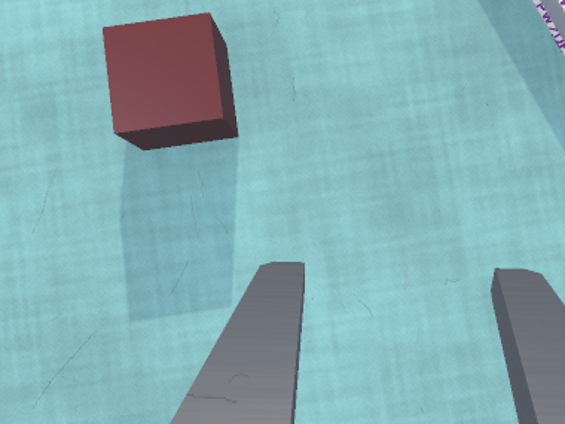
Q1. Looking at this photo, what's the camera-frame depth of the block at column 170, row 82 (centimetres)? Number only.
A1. 20.0

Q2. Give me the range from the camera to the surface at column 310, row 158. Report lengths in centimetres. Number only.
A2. 22.5

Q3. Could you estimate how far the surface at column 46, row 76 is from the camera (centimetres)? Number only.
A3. 23.4

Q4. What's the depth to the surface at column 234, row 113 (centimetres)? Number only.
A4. 22.4

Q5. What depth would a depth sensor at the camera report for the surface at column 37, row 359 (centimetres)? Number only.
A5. 22.8

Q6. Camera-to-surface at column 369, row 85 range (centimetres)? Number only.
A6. 22.6

